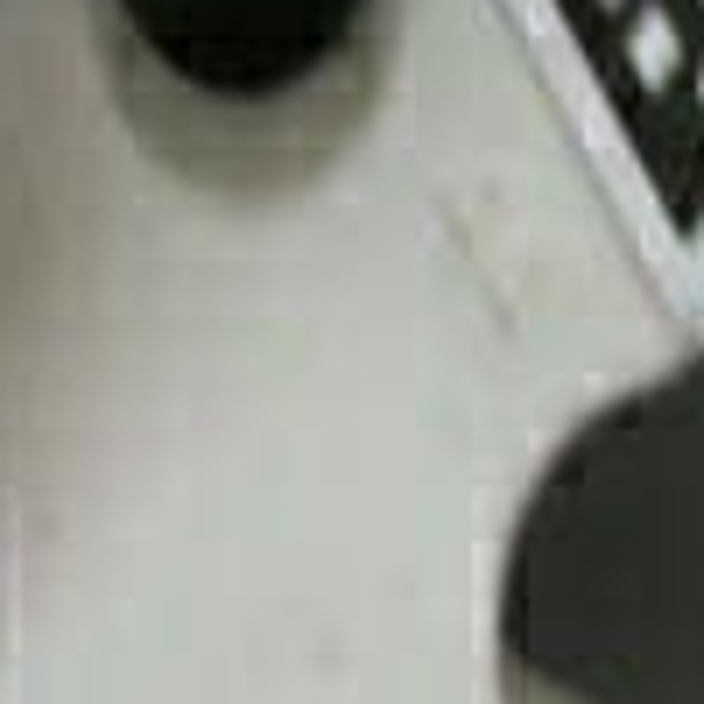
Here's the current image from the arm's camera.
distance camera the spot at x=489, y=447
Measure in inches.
3.5 in.
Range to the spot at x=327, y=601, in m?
0.090 m.
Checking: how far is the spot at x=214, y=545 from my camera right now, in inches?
3.5 in.
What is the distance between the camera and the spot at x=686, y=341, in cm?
8.8 cm.
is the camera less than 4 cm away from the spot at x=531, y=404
Nope.
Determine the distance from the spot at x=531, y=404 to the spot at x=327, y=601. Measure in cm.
1.8 cm.
